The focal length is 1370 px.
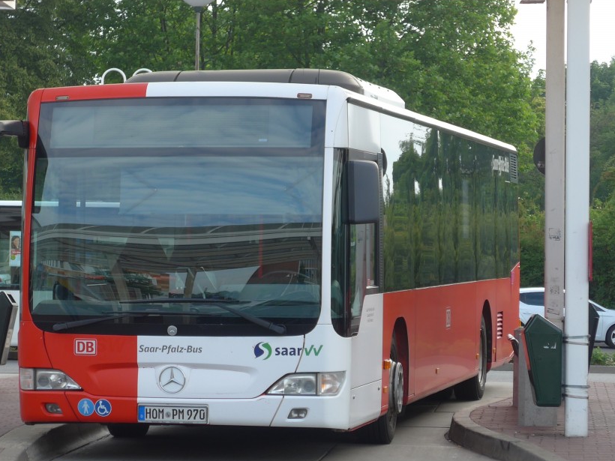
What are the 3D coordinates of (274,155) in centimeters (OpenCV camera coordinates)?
(-25, -56, 1026)

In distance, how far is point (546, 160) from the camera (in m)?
14.1

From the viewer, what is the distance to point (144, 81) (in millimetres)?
11484

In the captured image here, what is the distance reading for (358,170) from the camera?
399 inches

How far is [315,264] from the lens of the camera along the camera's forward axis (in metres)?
10.1

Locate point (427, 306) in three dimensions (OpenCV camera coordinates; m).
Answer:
(1.15, 0.73, 13.30)

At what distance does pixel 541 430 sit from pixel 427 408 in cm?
427

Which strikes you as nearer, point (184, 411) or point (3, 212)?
point (184, 411)

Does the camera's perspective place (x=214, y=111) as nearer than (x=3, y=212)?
Yes

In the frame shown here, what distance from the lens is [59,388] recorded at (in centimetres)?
1025

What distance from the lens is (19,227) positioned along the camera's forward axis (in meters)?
23.1

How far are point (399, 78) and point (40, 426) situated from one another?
31.6 meters

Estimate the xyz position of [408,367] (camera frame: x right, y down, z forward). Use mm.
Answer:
(916, 1248, 12535)

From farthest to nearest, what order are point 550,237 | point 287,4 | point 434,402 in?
point 287,4
point 434,402
point 550,237

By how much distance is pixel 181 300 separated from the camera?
10.1 meters

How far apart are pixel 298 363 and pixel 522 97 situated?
36587 millimetres

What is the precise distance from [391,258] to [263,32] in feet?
105

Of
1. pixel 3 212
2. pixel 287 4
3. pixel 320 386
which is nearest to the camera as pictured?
pixel 320 386

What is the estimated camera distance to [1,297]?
14.6m

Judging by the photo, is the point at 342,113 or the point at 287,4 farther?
the point at 287,4

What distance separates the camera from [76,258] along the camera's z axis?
10214 millimetres

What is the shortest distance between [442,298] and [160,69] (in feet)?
105

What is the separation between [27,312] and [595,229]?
29.3 metres
